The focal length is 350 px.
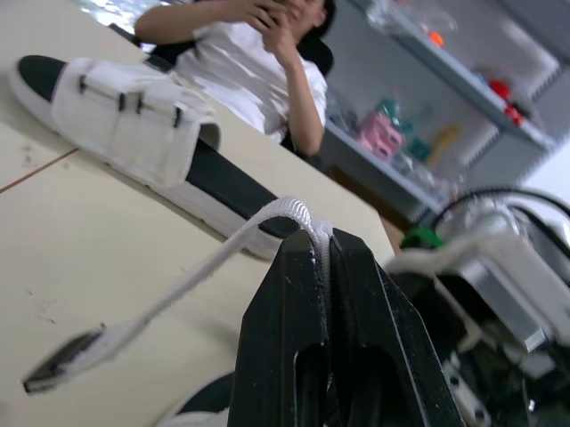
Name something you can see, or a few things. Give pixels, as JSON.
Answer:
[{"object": "strap", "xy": [207, 266]}]

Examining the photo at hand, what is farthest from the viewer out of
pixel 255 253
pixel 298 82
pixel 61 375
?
pixel 298 82

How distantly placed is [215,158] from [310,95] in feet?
2.239

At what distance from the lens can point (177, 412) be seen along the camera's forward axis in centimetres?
15.4

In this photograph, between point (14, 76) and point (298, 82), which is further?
point (298, 82)

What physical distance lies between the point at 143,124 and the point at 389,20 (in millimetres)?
1248

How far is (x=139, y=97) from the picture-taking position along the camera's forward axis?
0.245 metres

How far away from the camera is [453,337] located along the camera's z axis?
151 millimetres

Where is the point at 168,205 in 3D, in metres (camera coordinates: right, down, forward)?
(-0.092, -0.007, 0.276)

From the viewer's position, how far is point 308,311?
6.3 centimetres

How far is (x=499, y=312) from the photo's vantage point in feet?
0.432

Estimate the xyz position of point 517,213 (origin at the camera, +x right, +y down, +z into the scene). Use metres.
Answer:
(0.134, 0.000, 0.199)

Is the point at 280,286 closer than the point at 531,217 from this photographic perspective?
Yes

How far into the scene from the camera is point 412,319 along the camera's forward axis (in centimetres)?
6.6

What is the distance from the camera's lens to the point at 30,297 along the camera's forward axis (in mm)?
156

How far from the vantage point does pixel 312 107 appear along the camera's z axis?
0.953 m

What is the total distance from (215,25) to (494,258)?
40.13 inches

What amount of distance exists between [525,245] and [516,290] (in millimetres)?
18
